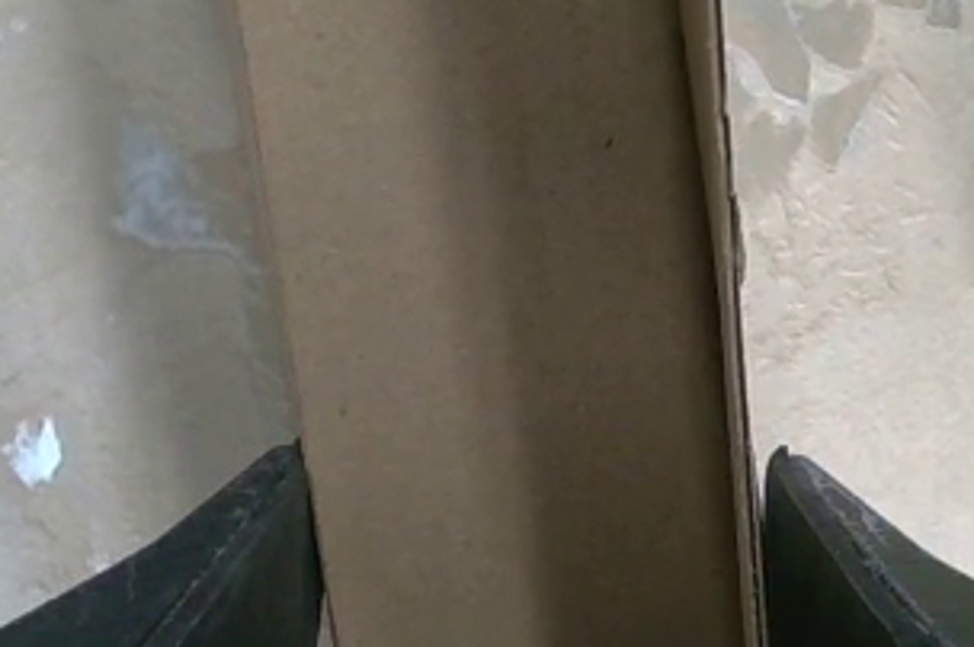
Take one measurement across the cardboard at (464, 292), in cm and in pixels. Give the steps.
Actual size ~ 4.7 cm
Endpoints: (286, 306), (727, 272)
Size in pixels = sqrt((727 - 286)**2 + (306 - 272)**2) = 442 px
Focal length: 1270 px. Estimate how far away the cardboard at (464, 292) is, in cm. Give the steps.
Distance = focal length * actual size / size in pixels = 1270 * 4.7 / 442 = 13.5 cm
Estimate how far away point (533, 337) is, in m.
0.134
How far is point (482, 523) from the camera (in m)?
0.134
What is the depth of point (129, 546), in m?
0.212
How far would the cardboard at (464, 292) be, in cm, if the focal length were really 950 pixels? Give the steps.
Distance = focal length * actual size / size in pixels = 950 * 4.7 / 442 = 10.1 cm
